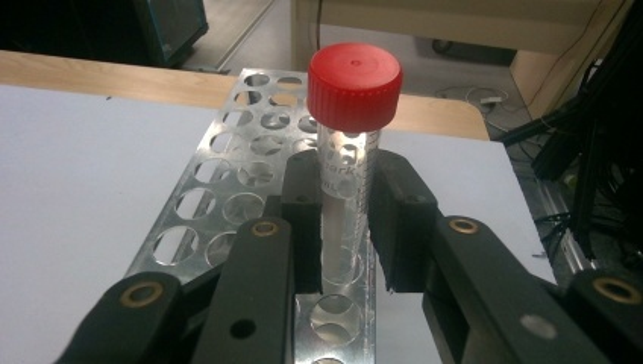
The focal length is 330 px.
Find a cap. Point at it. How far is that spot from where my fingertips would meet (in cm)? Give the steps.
Where the fingertips would meet: pixel (347, 201), depth ≈ 11.2 cm
Cap: pixel (354, 69), depth ≈ 6.6 cm
Ahead = object depth - fingertip depth = 6.6 - 11.2 = -4.6 cm
Right of the fingertips ≈ -0.2 cm
Down from the fingertips ≈ -2.9 cm
Straight-line distance = √(ahead² + right² + down²) = √((-4.6)² + (-0.2)² + (-2.9)²) = 5.4 cm
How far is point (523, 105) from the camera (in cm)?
165.5
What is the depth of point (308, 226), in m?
0.077
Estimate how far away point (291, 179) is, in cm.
8.5
